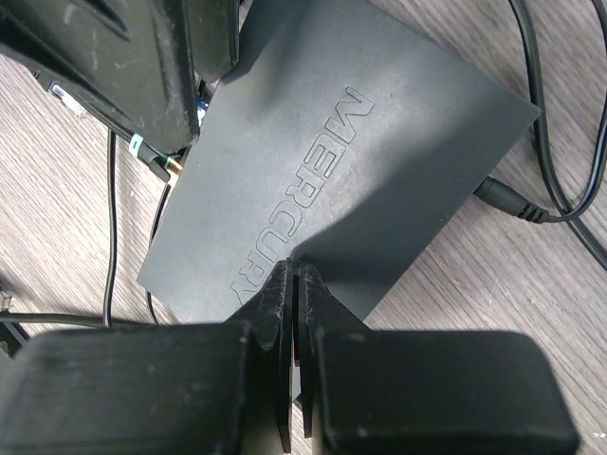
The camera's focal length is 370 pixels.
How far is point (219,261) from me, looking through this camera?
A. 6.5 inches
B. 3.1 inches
A
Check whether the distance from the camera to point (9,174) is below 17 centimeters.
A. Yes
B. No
B
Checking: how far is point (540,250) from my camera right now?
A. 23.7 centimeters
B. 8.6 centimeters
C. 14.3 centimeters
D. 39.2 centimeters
C
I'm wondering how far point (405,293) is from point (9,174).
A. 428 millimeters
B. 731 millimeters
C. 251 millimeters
C
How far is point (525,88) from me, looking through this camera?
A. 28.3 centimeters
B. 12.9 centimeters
B
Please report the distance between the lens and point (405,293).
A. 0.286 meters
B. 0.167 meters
B
